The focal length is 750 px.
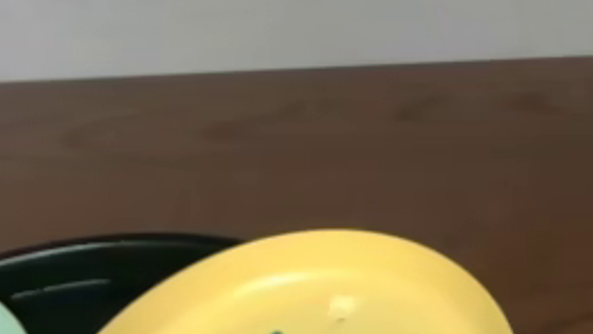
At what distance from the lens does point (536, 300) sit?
1.153 feet

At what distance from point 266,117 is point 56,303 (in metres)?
0.227

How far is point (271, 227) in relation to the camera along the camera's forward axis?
1.419 ft

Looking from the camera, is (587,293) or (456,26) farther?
(456,26)

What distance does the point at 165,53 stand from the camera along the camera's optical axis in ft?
2.032

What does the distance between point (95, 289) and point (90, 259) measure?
0.016m

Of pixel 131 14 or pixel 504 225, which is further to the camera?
pixel 131 14

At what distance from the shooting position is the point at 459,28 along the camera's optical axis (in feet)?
1.987

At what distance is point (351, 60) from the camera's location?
0.619 metres

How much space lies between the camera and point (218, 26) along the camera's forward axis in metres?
0.605

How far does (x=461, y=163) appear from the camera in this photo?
0.474 m

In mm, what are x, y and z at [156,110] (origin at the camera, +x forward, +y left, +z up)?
(581, 102, 42)

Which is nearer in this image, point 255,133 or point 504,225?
point 504,225

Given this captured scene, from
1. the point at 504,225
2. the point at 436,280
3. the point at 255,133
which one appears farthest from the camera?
the point at 255,133

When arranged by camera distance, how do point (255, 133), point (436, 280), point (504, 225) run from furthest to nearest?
point (255, 133)
point (504, 225)
point (436, 280)

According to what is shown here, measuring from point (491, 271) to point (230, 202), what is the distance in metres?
0.166

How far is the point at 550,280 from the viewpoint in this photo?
0.364m

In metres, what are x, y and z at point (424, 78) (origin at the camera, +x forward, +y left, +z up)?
(0.594, -0.105, 0.071)

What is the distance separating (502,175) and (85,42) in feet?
1.157

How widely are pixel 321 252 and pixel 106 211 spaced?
7.02 inches

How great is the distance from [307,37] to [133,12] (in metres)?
0.136

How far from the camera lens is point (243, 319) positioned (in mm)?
332

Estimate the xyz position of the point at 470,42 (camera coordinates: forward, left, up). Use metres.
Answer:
(0.612, -0.147, 0.105)
